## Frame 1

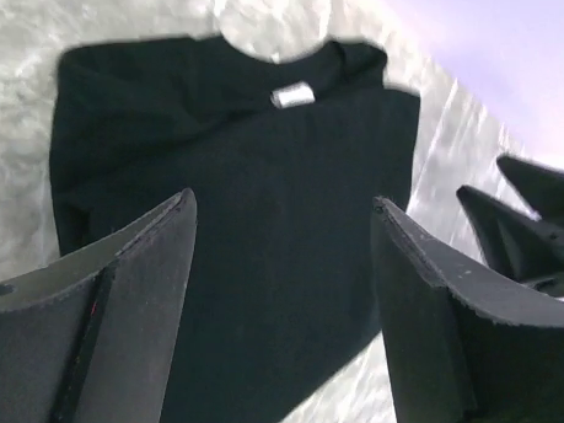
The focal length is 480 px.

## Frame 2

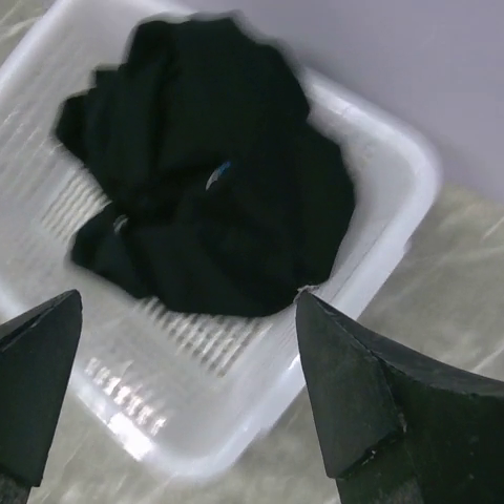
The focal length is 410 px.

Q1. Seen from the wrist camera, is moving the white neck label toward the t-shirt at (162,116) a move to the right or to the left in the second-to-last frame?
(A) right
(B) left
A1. (B) left

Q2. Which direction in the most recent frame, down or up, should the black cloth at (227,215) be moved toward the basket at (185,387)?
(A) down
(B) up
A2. (A) down

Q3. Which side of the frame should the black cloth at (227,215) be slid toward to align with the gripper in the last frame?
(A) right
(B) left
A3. (B) left

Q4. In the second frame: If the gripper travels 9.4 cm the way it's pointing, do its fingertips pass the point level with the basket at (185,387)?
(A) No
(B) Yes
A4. (B) Yes

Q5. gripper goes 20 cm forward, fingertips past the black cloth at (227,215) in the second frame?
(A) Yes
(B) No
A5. (A) Yes

